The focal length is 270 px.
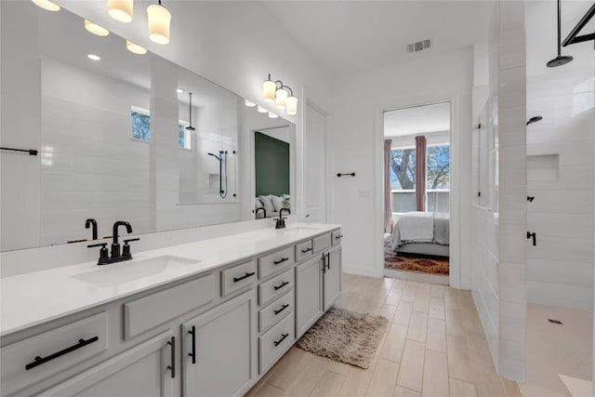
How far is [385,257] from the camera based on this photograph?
4.76m

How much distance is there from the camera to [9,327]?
64 cm

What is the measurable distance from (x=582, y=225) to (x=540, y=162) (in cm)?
70

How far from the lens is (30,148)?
1082 mm

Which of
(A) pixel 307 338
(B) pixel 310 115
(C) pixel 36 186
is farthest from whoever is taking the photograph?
(B) pixel 310 115

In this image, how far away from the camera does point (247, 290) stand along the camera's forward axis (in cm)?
142

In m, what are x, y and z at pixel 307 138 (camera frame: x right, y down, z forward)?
(0.13, -0.77, 3.44)

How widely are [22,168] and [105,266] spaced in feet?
1.63

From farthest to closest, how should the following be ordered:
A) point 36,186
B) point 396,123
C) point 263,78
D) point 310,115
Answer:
1. point 396,123
2. point 310,115
3. point 263,78
4. point 36,186

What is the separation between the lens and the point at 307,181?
338 cm

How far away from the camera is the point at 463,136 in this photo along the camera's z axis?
3.25 metres

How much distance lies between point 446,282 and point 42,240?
12.7ft

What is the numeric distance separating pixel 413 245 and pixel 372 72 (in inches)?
116

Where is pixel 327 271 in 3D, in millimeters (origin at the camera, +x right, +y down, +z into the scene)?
(273, 665, 2428)

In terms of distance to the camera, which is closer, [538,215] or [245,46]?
[245,46]

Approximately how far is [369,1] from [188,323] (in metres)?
2.90

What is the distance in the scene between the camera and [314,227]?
266 centimetres

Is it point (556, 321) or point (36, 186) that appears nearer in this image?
point (36, 186)

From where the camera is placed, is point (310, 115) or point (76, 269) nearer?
point (76, 269)

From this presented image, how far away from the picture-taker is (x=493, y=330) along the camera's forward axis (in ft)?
6.12

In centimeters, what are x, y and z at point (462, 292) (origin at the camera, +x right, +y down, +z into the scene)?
(193, 110, 314)

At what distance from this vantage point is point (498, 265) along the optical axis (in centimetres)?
170

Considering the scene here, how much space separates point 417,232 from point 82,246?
455cm
